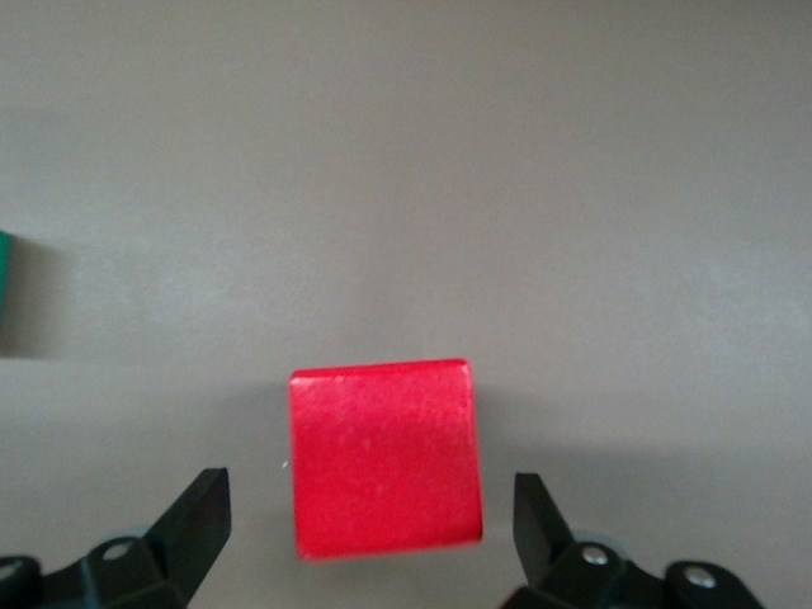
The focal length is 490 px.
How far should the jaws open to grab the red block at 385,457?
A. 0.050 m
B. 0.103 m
A. 0.050 m
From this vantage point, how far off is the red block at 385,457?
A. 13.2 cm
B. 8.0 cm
A. 13.2 cm
